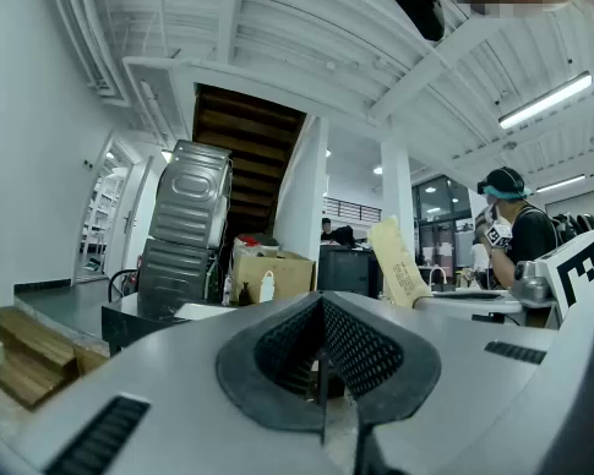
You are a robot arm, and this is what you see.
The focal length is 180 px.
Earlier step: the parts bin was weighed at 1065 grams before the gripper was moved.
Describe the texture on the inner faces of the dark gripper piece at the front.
A grid of small raised bumps or holes.
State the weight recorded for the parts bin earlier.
The parts bin was recorded at 1065 grams.
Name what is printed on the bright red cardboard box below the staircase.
The box is tan-brown, not bright red.
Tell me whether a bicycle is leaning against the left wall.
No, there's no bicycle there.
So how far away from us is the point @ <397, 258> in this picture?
approximately 0.18 m
